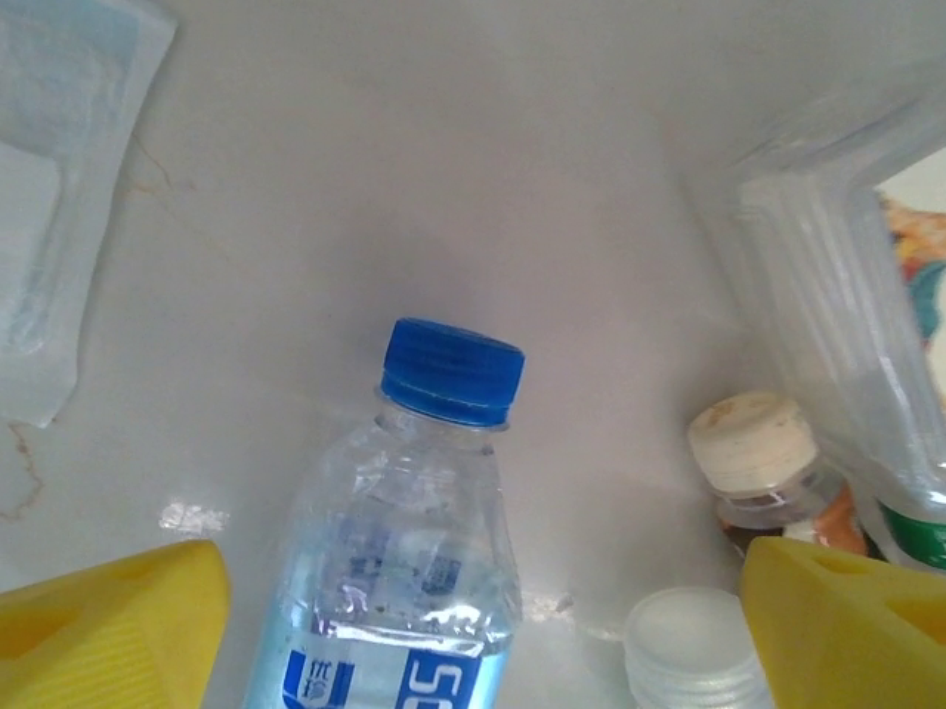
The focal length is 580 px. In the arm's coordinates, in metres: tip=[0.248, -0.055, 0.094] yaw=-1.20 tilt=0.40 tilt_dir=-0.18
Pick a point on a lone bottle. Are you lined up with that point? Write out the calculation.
Lone bottle: pixel (407, 578)
Spot straight below the gripper: (441, 478)
Error right in the picture: about -0.010 m
Error up in the picture: about -0.017 m
Picture right, in the arm's axes = (cos(yaw), sin(yaw)) = (cos(-1.20), sin(-1.20)) = (0.362, -0.932)
Picture up, in the arm's axes = (-sin(yaw), cos(yaw)) = (0.932, 0.362)
Move = error right * picture right + error up * picture up = -0.010 * (0.362, -0.932) + (-0.017) * (0.932, 0.362) = (-0.019, 0.003) m
Goal = tip + move = (0.248, -0.055) + (-0.019, 0.003) = (0.229, -0.052) m
Length of the move = sqrt((-0.019)^2 + 0.003^2) = 0.019 m
Lined up (within 0.02 m)? 0.019 < 0.02, so yes
